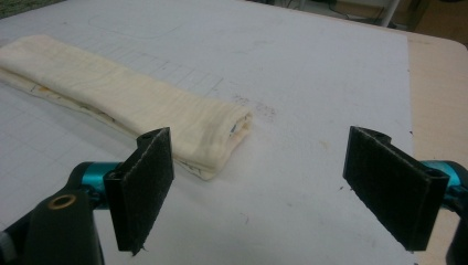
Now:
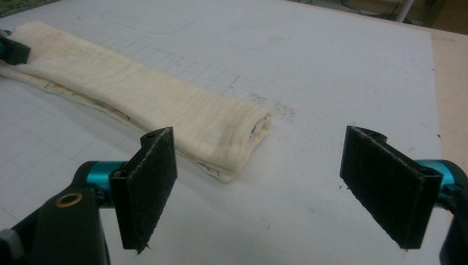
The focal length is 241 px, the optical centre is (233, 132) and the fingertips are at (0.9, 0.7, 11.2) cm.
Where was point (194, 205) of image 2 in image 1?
[176, 203]
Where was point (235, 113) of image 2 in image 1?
[217, 113]
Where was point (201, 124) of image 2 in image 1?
[184, 124]
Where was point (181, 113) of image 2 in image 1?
[165, 114]
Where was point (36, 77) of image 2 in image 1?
[23, 79]
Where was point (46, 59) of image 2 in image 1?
[34, 61]
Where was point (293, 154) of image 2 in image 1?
[272, 151]
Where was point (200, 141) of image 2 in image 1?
[182, 141]
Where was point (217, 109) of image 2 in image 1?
[200, 110]
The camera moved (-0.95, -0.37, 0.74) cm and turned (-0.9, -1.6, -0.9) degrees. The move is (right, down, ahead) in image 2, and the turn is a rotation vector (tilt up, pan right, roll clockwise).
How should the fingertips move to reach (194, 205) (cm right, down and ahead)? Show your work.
Same point in image 1: (176, 203)
Lens distortion: small
Corrected for the turn = (176, 203) rotated by (0.9, 1.6, 0.9) degrees = (182, 198)
Parallax in x = 182 - 194 = -12 px
Pixels from centre = 182 - 233 = -51 px
Depth = (focal length × move right - pixels from centre × move ahead) / parallax = (241 × (-0.95) - (-51) × 0.74) / (-12) = (-228.95 - (-37.74)) / (-12) = -191.21 / (-12) = 15.9 cm
Right of the camera = (x - centre x) × depth / focal length = (194 - 233) × 15.9 / 241 = -2.6 cm
Down from the camera = (y - centre y) × depth / focal length = (205 - 132) × 15.9 / 241 = 4.8 cm
From the fingertips = (right, down, depth) - fingertips = (-2.6, 4.8, 15.9) - (0.9, 0.7, 11.2) = (-3.5, 4.1, 4.7) cm
Between the fingers? no
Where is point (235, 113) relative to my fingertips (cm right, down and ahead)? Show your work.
Same point in image 1: (217, 113)
Lens distortion: small
Corrected for the turn = (217, 113) rotated by (0.9, 1.6, 0.9) degrees = (224, 109)
Parallax in x = 224 - 235 = -11 px
Pixels from centre = 224 - 233 = -9 px
Depth = (focal length × move right - pixels from centre × move ahead) / parallax = (241 × (-0.95) - (-9) × 0.74) / (-11) = (-228.95 - (-6.66)) / (-11) = -222.29 / (-11) = 20.2 cm
Right of the camera = (x - centre x) × depth / focal length = (235 - 233) × 20.2 / 241 = 0.2 cm
Down from the camera = (y - centre y) × depth / focal length = (113 - 132) × 20.2 / 241 = -1.6 cm
From the fingertips = (right, down, depth) - fingertips = (0.2, -1.6, 20.2) - (0.9, 0.7, 11.2) = (-0.7, -2.3, 9.0) cm
Between the fingers? no
